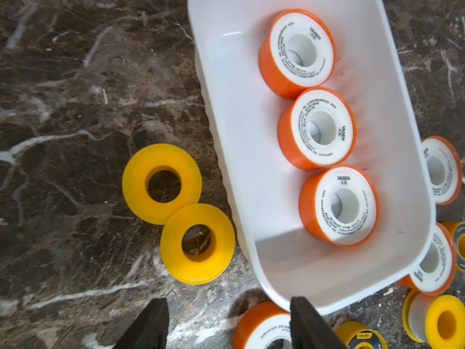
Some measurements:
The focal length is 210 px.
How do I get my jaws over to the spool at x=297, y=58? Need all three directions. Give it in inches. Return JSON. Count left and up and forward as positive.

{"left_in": -2.8, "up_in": 4.0, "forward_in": 7.1}

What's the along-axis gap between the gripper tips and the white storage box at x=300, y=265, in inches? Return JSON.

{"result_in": 3.2}

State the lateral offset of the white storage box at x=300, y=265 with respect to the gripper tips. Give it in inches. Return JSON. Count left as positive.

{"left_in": -2.6}

